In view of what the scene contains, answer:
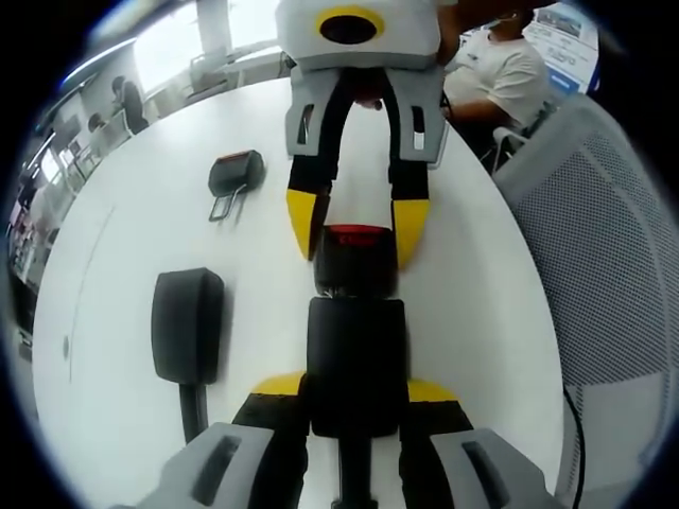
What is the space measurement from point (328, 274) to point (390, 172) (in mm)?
72

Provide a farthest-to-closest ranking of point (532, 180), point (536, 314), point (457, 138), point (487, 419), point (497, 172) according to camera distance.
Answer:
1. point (457, 138)
2. point (497, 172)
3. point (532, 180)
4. point (536, 314)
5. point (487, 419)

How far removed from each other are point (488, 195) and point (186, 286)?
0.29 metres

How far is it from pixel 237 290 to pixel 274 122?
0.895 ft

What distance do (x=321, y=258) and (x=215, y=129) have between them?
1.147ft

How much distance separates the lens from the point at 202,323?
115 millimetres

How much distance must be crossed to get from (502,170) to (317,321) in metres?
0.28

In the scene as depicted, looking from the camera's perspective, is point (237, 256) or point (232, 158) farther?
point (232, 158)

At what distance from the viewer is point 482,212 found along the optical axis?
0.19m

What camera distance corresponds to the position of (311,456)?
0.10 meters

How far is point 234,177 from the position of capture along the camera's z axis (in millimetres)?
180

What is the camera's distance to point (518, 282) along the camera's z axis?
156mm

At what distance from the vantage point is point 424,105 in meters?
0.10

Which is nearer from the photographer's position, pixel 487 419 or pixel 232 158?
pixel 487 419

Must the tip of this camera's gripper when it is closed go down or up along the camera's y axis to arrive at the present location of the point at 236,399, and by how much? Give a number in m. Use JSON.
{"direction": "down", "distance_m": 0.019}

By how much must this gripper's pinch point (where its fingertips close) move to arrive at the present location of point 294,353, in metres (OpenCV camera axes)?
(-0.037, -0.010, 0.014)

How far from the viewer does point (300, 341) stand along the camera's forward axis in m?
0.13

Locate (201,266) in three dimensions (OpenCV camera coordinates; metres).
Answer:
(-0.121, -0.007, 0.156)

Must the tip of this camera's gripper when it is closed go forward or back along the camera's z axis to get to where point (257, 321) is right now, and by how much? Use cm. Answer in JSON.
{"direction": "forward", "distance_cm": 2.2}

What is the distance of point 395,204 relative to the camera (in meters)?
0.13

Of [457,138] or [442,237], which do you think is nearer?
[442,237]

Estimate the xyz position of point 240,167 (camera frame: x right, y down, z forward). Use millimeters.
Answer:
(-104, -103, 180)

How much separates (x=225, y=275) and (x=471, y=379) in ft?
0.62

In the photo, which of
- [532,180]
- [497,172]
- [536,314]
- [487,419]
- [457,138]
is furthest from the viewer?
[457,138]

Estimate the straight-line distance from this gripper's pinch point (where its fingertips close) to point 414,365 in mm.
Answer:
38

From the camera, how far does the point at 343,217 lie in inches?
7.03

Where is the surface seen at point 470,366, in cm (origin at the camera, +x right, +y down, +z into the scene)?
(8.0, 6.1, 12.6)
